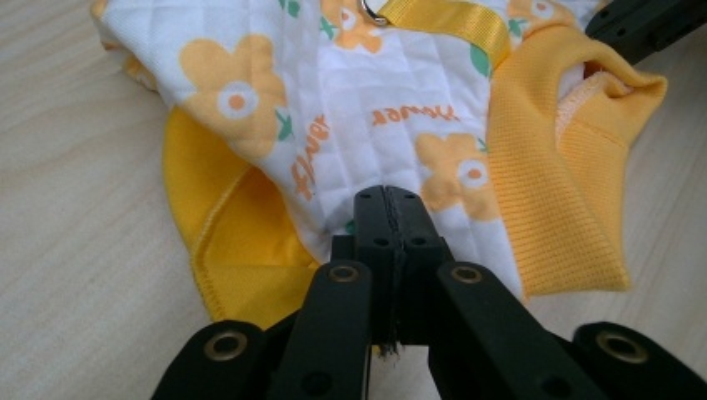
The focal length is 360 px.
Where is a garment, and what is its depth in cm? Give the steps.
Position in the image: (327, 105)
Edges: (165, 163), (621, 163)
Apparent span = 621 - 165 = 456 px
True span ≈ 12.8 cm
Distance from the camera = focal length * true span / apparent span = 360 * 12.8 / 456 = 10.1 cm
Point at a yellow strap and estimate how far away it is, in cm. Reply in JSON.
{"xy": [464, 20], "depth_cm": 11.0}
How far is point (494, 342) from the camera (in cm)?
5.3
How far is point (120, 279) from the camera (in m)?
0.103
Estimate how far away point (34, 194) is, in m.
0.108
